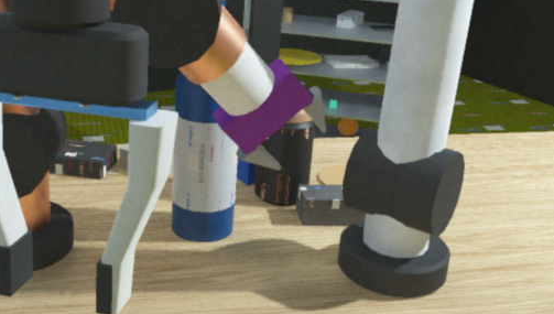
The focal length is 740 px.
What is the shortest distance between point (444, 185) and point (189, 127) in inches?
11.09

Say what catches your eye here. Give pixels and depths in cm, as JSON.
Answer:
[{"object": "jar", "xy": [291, 160], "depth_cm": 95.5}, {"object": "box", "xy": [85, 159], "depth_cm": 101.0}]

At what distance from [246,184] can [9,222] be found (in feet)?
2.200

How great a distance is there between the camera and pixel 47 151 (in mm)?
751

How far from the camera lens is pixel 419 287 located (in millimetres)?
799

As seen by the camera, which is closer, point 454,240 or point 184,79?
point 184,79

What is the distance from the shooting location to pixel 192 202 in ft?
2.819

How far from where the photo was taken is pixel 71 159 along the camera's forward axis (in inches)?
39.73

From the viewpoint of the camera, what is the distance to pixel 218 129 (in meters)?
0.827

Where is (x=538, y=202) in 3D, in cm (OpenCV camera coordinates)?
(36.5, 6.3, 106.3)

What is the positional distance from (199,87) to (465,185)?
47.5cm

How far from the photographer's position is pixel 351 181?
797 mm

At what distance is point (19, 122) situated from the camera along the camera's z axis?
727 millimetres

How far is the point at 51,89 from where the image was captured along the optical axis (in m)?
0.335

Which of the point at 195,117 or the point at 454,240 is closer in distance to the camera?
the point at 195,117

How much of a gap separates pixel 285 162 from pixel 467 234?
0.246m

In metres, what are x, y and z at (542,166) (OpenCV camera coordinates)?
(0.417, 0.015, 1.190)

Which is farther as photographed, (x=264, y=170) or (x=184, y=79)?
(x=264, y=170)
